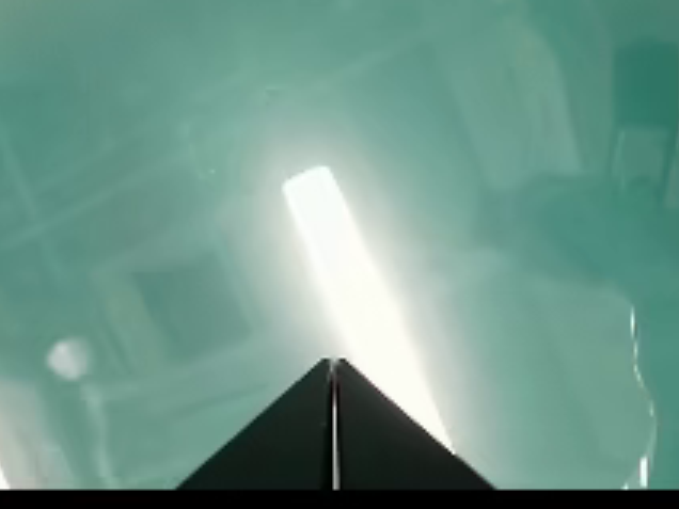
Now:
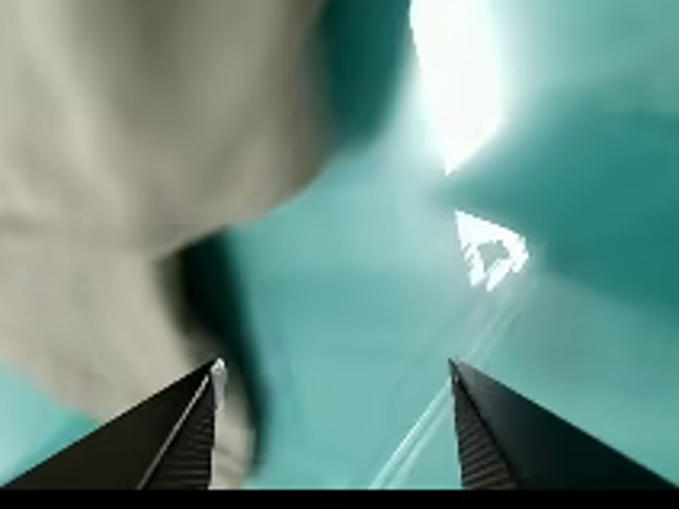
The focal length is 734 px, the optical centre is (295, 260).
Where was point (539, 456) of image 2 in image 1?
on the gripper
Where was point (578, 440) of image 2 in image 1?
on the gripper
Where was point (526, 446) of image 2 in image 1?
on the gripper
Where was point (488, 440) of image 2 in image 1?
on the gripper
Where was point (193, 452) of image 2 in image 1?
on the gripper
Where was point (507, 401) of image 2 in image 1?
on the gripper
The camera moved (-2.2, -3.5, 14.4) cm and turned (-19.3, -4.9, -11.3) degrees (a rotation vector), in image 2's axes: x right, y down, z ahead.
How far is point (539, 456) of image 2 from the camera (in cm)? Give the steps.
Match in image 1: it moves with the camera, so can't triangulate
Depth ≈ 11.7 cm
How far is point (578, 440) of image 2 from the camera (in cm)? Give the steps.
Match in image 1: it moves with the camera, so can't triangulate
Depth ≈ 12.2 cm
